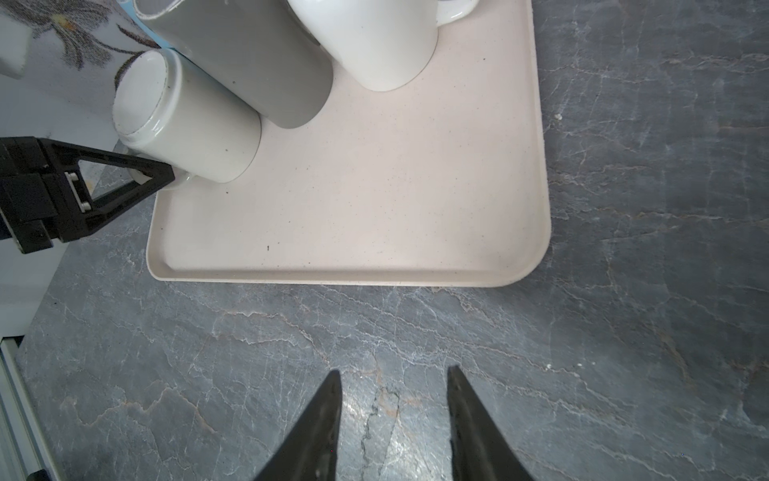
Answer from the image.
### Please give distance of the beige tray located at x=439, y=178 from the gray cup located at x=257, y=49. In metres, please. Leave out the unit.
0.152

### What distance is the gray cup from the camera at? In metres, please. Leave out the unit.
0.187

